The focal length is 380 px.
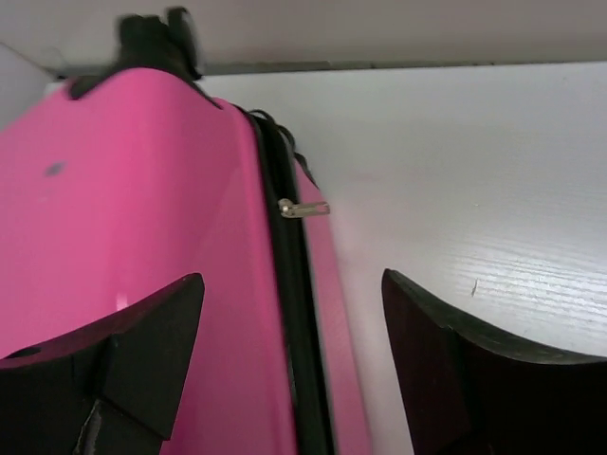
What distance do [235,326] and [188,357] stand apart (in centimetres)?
5.0

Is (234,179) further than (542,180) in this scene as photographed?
No

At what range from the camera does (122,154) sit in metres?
0.19

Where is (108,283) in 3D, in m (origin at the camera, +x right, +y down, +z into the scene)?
(-0.087, 0.024, 0.164)

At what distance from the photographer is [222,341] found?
0.17 metres

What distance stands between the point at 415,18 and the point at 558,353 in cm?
36.7

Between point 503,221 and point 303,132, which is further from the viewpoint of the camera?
point 303,132

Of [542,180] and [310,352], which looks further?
[542,180]

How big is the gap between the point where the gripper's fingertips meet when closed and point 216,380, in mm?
58

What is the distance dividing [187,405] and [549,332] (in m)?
0.27

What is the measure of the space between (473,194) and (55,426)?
341 millimetres

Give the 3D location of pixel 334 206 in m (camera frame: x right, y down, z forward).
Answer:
(0.030, -0.025, 0.391)

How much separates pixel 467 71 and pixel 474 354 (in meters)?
0.38

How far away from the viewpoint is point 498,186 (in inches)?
12.95

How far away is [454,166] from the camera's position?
13.78 inches

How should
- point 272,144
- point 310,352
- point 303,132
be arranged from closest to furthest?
point 310,352
point 272,144
point 303,132

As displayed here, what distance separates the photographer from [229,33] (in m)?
0.47

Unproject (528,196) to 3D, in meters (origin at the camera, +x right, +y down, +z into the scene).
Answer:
(0.190, -0.029, 0.316)

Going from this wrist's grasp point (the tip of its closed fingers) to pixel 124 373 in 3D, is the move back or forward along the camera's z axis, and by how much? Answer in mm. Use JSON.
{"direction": "back", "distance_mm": 64}

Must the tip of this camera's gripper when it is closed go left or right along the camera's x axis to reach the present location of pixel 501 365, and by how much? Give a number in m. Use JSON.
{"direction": "right", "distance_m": 0.037}

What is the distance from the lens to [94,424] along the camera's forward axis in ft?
0.24

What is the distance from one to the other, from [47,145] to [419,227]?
293 mm

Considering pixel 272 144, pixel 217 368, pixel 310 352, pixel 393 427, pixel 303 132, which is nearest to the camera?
pixel 217 368

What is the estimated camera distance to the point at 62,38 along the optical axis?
616 mm

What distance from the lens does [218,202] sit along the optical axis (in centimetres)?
20.3

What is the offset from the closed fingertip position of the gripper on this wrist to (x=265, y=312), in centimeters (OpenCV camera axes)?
(-1.6, 2.3, 4.5)

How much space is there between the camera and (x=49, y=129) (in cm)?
23.2
